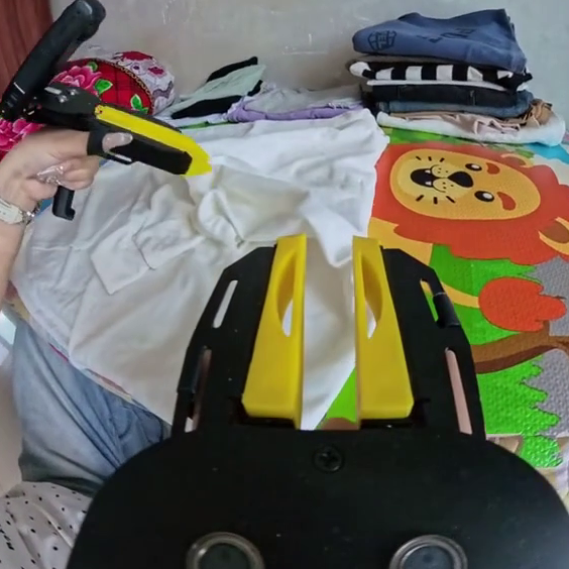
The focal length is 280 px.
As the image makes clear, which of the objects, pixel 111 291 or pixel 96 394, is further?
pixel 96 394

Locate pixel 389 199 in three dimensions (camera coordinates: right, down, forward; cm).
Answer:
(15.8, -12.7, 39.2)

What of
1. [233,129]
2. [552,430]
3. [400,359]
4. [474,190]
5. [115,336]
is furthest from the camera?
[233,129]

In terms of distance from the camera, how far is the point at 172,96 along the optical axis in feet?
3.357

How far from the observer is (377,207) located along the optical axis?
1.260ft

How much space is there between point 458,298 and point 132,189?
2.049ft

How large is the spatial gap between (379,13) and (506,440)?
1.107 meters

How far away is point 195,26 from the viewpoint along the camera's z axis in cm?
81.3

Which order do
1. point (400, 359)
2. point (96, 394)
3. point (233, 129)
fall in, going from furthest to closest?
point (233, 129)
point (96, 394)
point (400, 359)

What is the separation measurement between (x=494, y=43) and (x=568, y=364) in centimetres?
68.3

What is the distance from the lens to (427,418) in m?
0.057

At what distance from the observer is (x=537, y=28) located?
0.406 metres

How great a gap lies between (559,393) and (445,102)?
623 mm

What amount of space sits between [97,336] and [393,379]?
35.8 centimetres

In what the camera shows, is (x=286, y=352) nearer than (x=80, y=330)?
Yes

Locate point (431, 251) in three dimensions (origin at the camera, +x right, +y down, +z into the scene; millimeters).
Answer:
(175, -36, 307)

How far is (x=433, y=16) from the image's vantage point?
1.794 ft

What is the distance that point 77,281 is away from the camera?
0.393 metres

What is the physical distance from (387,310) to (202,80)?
4.327 feet

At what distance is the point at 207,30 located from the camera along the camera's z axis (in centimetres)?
81.9

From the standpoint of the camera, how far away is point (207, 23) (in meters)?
0.795

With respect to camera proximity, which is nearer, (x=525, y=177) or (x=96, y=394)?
(x=525, y=177)

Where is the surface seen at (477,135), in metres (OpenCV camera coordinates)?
(0.443, -0.335, 0.491)
